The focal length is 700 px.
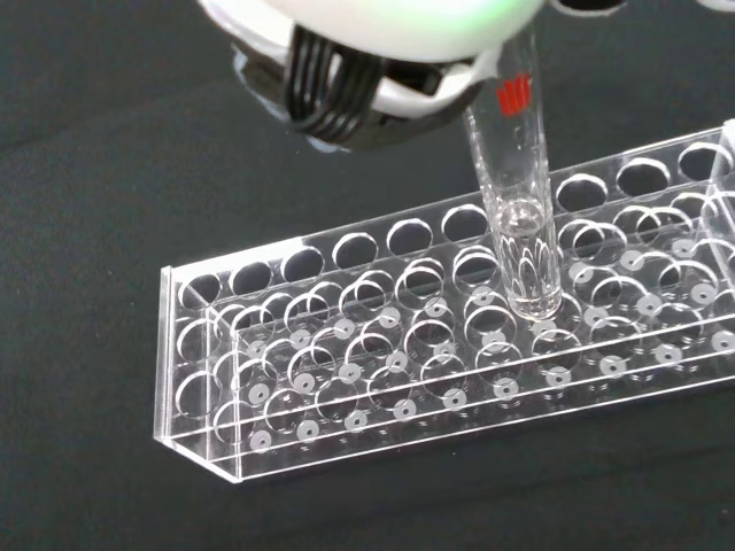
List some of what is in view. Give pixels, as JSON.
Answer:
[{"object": "clear plastic many-holed rack", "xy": [459, 343]}]

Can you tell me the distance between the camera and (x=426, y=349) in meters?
0.329

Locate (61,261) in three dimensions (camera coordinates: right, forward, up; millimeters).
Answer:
(-190, 434, 9)

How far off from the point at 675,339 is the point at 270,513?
0.199 meters

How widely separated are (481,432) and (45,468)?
0.226 m

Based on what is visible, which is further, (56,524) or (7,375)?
(7,375)

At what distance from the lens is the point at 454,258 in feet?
1.112

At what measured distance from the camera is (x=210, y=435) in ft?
1.020

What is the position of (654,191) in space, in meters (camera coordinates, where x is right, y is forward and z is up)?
(0.140, 0.350, 0.042)

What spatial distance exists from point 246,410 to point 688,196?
0.230 m

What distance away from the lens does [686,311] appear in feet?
0.997

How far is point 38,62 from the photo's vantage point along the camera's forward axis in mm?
537

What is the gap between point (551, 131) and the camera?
0.390 m

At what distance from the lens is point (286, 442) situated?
334 millimetres

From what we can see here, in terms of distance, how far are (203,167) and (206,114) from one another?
0.145ft

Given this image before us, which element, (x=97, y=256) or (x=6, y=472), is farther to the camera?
(x=97, y=256)

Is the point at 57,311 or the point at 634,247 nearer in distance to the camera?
the point at 634,247

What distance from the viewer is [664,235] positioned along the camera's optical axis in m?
0.321
